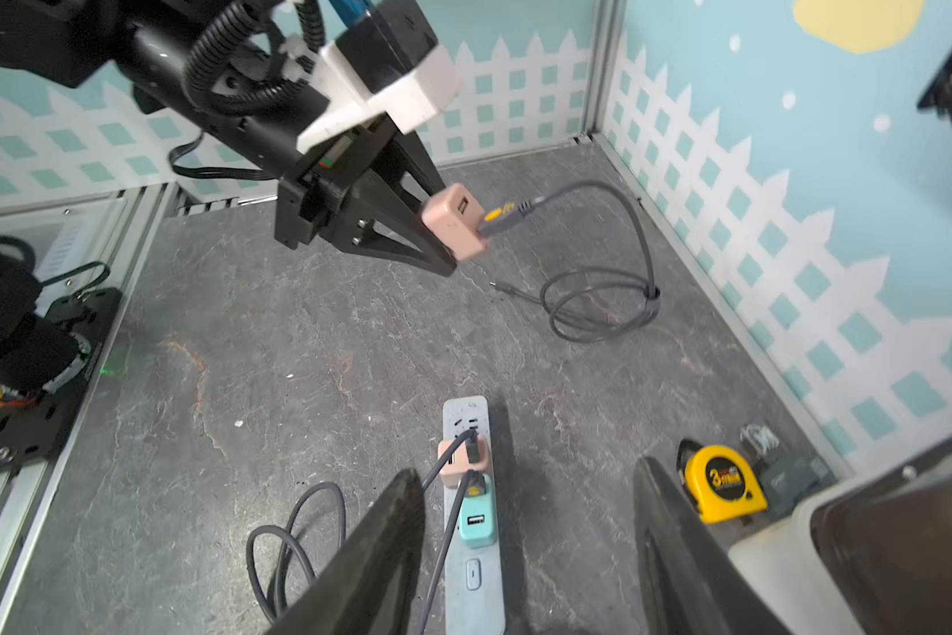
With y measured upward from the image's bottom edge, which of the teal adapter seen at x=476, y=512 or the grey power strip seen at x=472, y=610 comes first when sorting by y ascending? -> The grey power strip
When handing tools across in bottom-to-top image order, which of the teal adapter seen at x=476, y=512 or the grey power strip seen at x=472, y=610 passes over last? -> The teal adapter
